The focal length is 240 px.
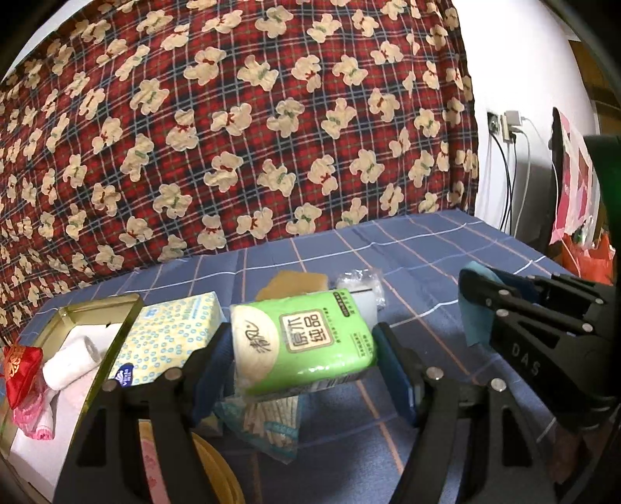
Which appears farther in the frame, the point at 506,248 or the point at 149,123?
the point at 506,248

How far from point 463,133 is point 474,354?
52.6cm

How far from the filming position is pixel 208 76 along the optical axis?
282 mm

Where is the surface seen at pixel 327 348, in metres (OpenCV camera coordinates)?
(0.011, 0.038, 0.103)

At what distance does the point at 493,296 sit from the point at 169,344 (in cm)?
22.9

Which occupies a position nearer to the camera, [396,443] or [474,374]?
[396,443]

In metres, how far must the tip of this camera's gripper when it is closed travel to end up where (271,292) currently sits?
0.113

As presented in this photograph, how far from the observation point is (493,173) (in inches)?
20.50

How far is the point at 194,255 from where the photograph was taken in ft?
1.486

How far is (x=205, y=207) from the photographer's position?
15.92 inches

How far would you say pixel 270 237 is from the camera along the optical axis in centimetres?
47.6

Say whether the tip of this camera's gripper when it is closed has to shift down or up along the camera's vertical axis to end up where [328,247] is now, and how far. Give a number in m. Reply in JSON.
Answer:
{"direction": "up", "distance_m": 0.067}

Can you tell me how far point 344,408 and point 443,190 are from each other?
571 millimetres

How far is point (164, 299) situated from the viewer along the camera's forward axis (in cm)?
32.1

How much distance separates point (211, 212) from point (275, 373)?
0.386 m

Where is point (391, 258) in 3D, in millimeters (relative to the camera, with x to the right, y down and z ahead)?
(134, -11, 348)

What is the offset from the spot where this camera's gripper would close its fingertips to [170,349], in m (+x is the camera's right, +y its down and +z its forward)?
(-0.101, 0.029, 0.020)

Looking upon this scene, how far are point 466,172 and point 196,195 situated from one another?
62.0 cm

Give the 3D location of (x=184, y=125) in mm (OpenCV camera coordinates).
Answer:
(-204, -239, 317)

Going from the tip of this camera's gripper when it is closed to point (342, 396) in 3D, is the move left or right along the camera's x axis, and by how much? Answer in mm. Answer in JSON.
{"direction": "right", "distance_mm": 30}

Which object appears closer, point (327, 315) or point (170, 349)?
point (327, 315)

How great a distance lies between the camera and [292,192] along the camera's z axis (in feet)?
1.447

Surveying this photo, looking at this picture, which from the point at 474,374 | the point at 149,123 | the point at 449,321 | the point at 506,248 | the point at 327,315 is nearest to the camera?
the point at 327,315

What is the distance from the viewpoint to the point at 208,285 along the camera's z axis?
13.45 inches

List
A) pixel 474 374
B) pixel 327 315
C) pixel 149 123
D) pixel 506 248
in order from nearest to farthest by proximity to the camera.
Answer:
pixel 327 315, pixel 474 374, pixel 149 123, pixel 506 248

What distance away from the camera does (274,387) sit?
0.090 meters

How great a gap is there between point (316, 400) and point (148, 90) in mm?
504
